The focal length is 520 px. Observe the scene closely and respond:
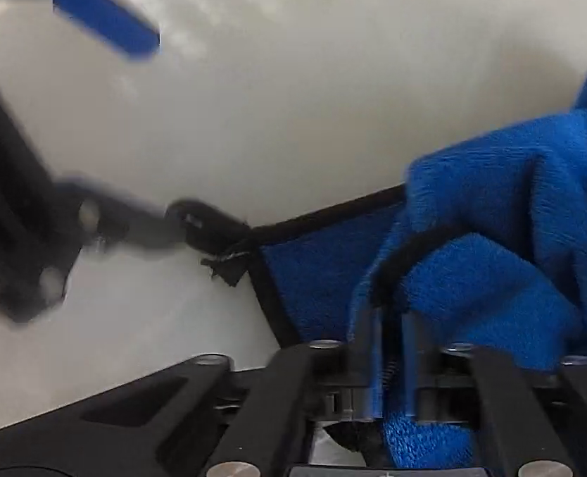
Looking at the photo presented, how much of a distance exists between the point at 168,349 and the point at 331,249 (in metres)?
0.077

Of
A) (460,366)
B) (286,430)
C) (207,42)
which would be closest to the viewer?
(286,430)

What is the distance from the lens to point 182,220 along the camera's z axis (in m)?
0.216

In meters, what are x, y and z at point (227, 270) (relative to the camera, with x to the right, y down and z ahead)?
(-0.027, 0.013, 0.212)

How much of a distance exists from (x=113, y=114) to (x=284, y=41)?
4.15 inches

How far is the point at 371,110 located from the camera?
0.264 m

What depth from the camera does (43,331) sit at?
0.196 m

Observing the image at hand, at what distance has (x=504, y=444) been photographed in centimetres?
6.1

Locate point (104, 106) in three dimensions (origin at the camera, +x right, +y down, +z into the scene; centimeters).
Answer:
(-10.0, -6.5, 25.5)

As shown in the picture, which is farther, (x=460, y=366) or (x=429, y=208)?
(x=429, y=208)

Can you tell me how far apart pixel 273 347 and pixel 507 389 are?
130mm

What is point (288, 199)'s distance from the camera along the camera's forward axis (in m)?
0.233

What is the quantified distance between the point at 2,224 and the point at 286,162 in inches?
5.92

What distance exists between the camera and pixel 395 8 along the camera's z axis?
1.024ft

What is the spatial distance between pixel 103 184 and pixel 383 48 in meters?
0.174

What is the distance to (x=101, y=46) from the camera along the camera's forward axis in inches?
10.92

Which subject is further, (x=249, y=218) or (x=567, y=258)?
(x=249, y=218)

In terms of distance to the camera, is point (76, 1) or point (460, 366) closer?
point (460, 366)

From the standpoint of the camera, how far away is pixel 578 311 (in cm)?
16.8

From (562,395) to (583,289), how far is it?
0.109 metres

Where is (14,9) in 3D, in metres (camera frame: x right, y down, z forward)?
(-0.195, -0.145, 0.295)

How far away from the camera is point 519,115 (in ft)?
0.888

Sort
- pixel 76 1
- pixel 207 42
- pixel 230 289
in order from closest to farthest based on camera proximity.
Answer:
pixel 76 1, pixel 230 289, pixel 207 42
